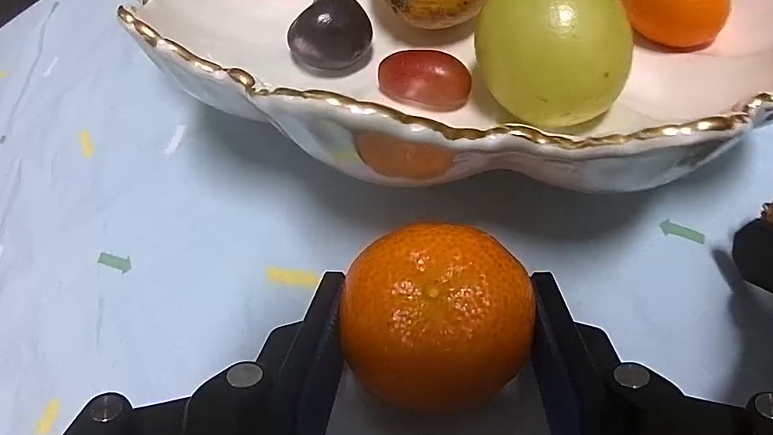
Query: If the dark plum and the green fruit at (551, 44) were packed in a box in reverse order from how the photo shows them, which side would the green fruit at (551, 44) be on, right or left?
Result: Left.
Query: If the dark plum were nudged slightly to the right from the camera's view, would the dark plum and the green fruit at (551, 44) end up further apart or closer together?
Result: Closer together.
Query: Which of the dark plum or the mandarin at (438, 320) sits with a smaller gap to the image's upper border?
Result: The dark plum.
